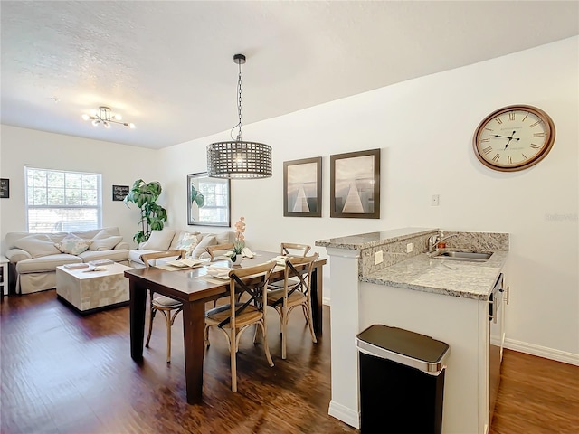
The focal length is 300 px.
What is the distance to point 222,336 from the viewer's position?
3025 millimetres

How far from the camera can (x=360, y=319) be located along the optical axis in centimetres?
174

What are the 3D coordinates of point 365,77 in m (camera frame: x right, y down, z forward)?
(0.79, -1.45, 3.08)

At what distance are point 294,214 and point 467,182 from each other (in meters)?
2.18

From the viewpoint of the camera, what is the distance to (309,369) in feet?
7.83

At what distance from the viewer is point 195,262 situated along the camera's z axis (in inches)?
112

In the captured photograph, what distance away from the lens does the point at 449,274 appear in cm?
177

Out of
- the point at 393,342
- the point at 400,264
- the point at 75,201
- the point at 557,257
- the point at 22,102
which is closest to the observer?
the point at 393,342

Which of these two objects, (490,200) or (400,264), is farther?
(490,200)

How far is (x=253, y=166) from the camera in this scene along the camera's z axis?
2.56 metres

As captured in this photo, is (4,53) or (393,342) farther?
(4,53)

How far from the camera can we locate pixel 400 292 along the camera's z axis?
161cm

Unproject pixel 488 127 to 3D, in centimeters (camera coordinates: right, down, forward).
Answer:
(184, -82, 274)

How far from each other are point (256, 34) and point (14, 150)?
5.20 metres

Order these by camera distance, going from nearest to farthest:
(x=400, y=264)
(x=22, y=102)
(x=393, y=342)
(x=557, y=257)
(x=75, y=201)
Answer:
(x=393, y=342), (x=400, y=264), (x=557, y=257), (x=22, y=102), (x=75, y=201)

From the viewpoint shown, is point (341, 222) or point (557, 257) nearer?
point (557, 257)

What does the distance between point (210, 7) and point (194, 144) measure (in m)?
4.13

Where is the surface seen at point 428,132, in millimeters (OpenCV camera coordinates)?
(1450, -883, 3092)

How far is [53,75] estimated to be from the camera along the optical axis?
3.00 metres

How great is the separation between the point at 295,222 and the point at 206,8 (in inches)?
110

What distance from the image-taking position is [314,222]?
406cm

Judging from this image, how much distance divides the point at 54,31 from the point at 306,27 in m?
1.92

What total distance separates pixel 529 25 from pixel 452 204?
152cm
